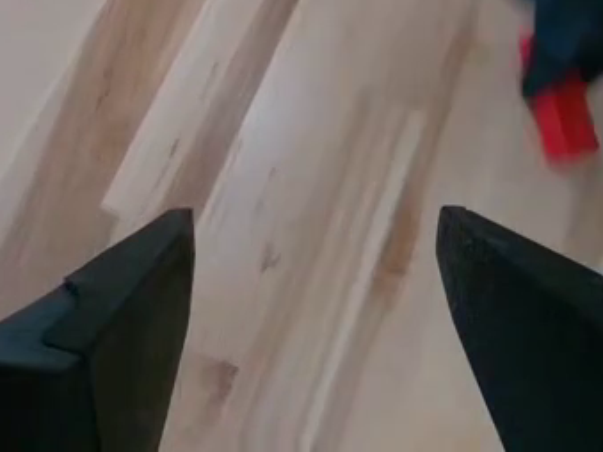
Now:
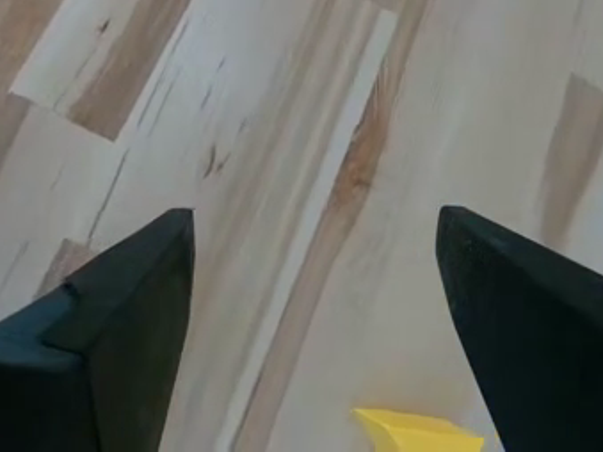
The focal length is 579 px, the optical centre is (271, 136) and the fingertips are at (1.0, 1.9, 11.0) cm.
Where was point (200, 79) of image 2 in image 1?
[255, 188]
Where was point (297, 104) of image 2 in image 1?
[339, 203]
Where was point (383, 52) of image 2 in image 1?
[412, 150]
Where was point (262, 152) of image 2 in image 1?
[310, 246]
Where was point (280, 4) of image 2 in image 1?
[320, 116]
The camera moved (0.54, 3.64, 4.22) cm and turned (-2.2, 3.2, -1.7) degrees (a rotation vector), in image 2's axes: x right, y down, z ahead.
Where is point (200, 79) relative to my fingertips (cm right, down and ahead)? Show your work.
Match in image 1: (255, 188)
Lens distortion: small
Without the rotation = (255, 188) rotated by (2.2, -3.2, 1.7) degrees = (221, 165)
Parallax in y = 165 - 79 = 86 px
Pixels from centre = 165 - 136 = 29 px
Depth = (focal length × move down - pixels from centre × move ahead) / parallax = (579 × 3.64 - 29 × 4.22) / 86 = (2107.56 - 122.38) / 86 = 1985.18 / 86 = 23.1 cm
Right of the camera = (x - centre x) × depth / focal length = (200 - 271) × 23.1 / 579 = -2.8 cm
Down from the camera = (y - centre y) × depth / focal length = (79 - 136) × 23.1 / 579 = -2.3 cm
Offset = (right, down, depth) - fingertips = (-2.8, -2.3, 23.1) - (1.0, 1.9, 11.0) = (-3.8, -4.2, 12.1) cm
Would the fingertips close on that exact spot? no
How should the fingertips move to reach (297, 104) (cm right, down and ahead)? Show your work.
Match in image 1: (339, 203)
Lens distortion: small
Without the rotation = (339, 203) rotated by (2.2, -3.2, 1.7) degrees = (305, 182)
Parallax in y = 182 - 104 = 78 px
Pixels from centre = 182 - 136 = 46 px
Depth = (focal length × move down - pixels from centre × move ahead) / parallax = (579 × 3.64 - 46 × 4.22) / 78 = (2107.56 - 194.12) / 78 = 1913.44 / 78 = 24.5 cm
Right of the camera = (x - centre x) × depth / focal length = (297 - 271) × 24.5 / 579 = 1.1 cm
Down from the camera = (y - centre y) × depth / focal length = (104 - 136) × 24.5 / 579 = -1.4 cm
Offset = (right, down, depth) - fingertips = (1.1, -1.4, 24.5) - (1.0, 1.9, 11.0) = (0.1, -3.3, 13.5) cm
Would the fingertips close on that exact spot? no
